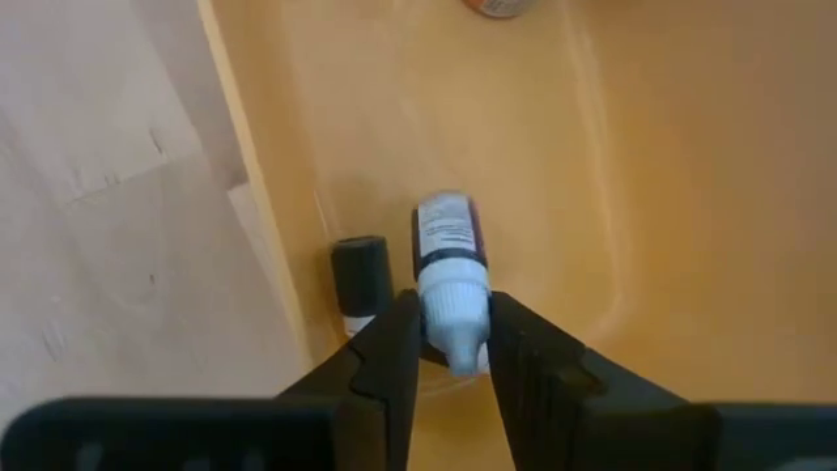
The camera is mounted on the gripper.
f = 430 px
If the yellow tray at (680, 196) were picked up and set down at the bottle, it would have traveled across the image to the left.
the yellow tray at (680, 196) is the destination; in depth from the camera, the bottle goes farther
